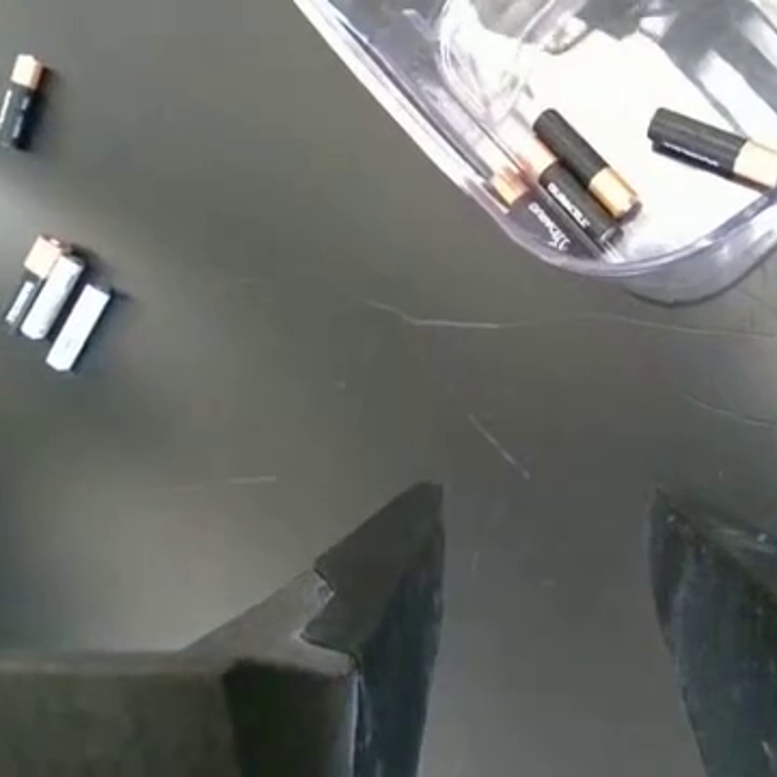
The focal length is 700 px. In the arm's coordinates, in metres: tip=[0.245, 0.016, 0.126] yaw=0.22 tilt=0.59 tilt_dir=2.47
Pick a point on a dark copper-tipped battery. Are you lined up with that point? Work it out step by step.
Dark copper-tipped battery: at (693, 141)
Going straight down, the gripper lands at: (654, 482)
Offset right in the picture ≈ 0.016 m
Offset up in the picture ≈ 0.108 m
Picture right, in the arm's axes = (cos(yaw), sin(yaw)) = (cos(0.22), sin(0.22)) = (0.976, 0.218)
Picture up, in the arm's axes = (-sin(yaw), cos(yaw)) = (-0.218, 0.976)
Move = offset right * picture right + offset up * picture up = 0.016 * (0.976, 0.218) + 0.108 * (-0.218, 0.976) = (-0.008, 0.109) m
New position = tip + move = (0.245, 0.016) + (-0.008, 0.109) = (0.237, 0.125) m
Distance to move = sqrt((-0.008)^2 + 0.109^2) = 0.109 m
Lined up (within 0.02 m)? 0.109 >= 0.02, so no
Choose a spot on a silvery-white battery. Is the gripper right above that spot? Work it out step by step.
Silvery-white battery: at (93, 298)
Going straight down, the gripper lands at: (654, 482)
Offset right in the picture ≈ -0.239 m
Offset up in the picture ≈ 0.077 m
Picture right, in the arm's axes = (cos(yaw), sin(yaw)) = (cos(0.22), sin(0.22)) = (0.976, 0.218)
Picture up, in the arm's axes = (-sin(yaw), cos(yaw)) = (-0.218, 0.976)
Move = offset right * picture right + offset up * picture up = -0.239 * (0.976, 0.218) + 0.077 * (-0.218, 0.976) = (-0.250, 0.023) m
New position = tip + move = (0.245, 0.016) + (-0.250, 0.023) = (-0.005, 0.039) m
Distance to move = sqrt((-0.250)^2 + 0.023^2) = 0.251 m
Lined up (within 0.02 m)? 0.251 >= 0.02, so no
